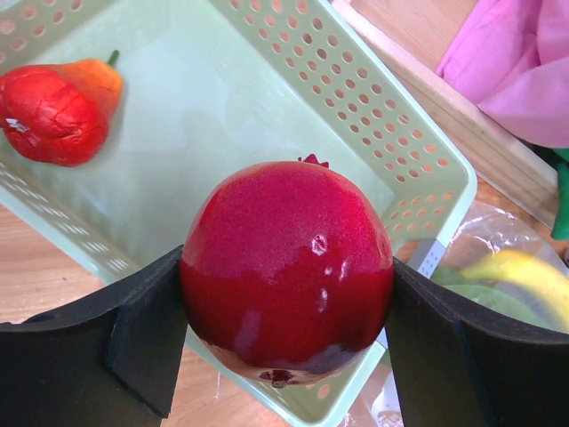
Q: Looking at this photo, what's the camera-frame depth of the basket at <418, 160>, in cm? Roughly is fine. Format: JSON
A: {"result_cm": 27}
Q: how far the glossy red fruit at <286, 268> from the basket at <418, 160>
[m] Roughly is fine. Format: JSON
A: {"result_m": 0.22}
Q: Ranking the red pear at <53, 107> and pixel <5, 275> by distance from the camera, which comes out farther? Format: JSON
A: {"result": "pixel <5, 275>"}
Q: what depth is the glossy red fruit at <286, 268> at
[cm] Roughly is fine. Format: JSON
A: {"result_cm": 9}
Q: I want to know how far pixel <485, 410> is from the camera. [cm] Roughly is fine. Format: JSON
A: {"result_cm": 7}
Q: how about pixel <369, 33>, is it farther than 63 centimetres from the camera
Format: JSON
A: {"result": false}
